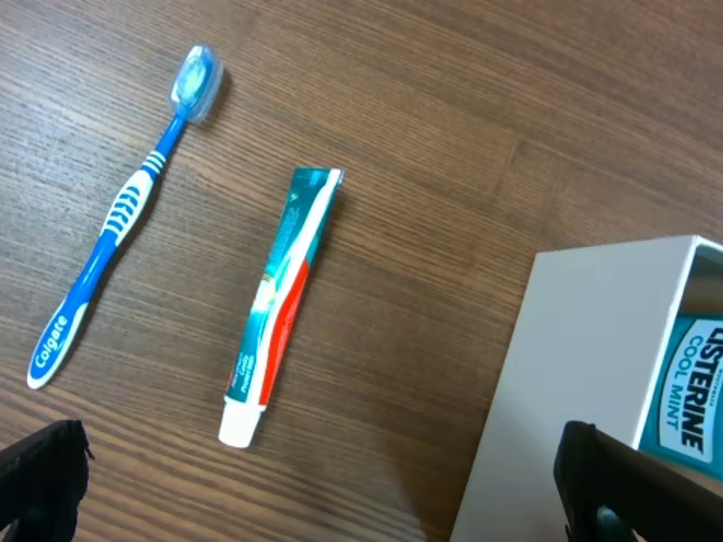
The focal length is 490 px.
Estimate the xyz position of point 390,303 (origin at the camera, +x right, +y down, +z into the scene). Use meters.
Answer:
(0.015, 0.018, 0.269)

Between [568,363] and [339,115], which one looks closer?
[568,363]

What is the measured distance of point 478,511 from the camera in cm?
25.6

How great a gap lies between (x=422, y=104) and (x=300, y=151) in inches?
2.97

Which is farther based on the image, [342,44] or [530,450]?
[342,44]

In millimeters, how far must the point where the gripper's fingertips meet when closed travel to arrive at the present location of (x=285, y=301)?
145

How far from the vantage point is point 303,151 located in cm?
26.1

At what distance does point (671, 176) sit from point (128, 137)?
0.320m

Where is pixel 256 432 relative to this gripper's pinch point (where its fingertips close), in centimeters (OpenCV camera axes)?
(-4.6, 5.0, 15.4)

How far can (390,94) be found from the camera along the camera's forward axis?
0.275 metres

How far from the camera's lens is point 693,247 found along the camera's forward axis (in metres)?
0.190

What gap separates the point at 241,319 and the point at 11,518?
18.0 centimetres

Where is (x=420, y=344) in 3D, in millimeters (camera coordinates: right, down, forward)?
(32, 40, 272)

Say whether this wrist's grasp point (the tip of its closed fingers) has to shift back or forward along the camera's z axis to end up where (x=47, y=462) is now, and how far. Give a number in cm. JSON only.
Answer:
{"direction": "back", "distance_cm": 1.7}

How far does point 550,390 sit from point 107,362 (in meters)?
0.215

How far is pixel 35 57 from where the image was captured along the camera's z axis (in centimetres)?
23.0

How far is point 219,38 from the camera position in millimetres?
253

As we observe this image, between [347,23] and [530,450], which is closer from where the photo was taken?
[530,450]

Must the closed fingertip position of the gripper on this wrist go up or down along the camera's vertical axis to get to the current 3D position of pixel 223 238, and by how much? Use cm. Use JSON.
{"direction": "up", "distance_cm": 5.1}

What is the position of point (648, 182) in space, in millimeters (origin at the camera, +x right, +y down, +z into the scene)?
(176, -54, 313)

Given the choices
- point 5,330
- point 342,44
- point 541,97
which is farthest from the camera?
point 541,97

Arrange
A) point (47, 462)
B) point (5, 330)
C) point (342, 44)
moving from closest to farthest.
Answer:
point (47, 462), point (5, 330), point (342, 44)

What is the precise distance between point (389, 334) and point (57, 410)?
171 millimetres

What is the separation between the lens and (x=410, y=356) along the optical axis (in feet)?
0.887

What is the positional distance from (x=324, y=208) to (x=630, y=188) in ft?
0.645

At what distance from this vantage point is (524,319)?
27.9 centimetres

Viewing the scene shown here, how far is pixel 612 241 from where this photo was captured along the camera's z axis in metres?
0.305
